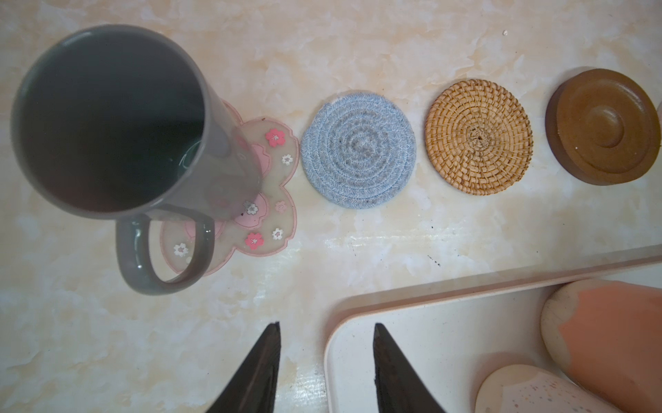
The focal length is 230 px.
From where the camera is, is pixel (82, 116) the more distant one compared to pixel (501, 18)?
No.
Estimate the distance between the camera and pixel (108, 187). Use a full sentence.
The camera depth at pixel (108, 187) is 0.125 meters.
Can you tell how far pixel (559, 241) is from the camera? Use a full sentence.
The distance from the camera to pixel (559, 241) is 0.222 meters.
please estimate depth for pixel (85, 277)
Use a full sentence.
The range from the camera to pixel (85, 277) is 0.198 meters.
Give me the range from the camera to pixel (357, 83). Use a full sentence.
From where the picture was taken, pixel (357, 83) is about 0.229 meters away.
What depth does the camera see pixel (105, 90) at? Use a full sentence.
The distance from the camera to pixel (105, 90) is 0.121 meters.
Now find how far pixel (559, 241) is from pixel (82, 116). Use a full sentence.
The 3D distance between pixel (82, 116) and pixel (559, 241) comes to 0.371 meters.
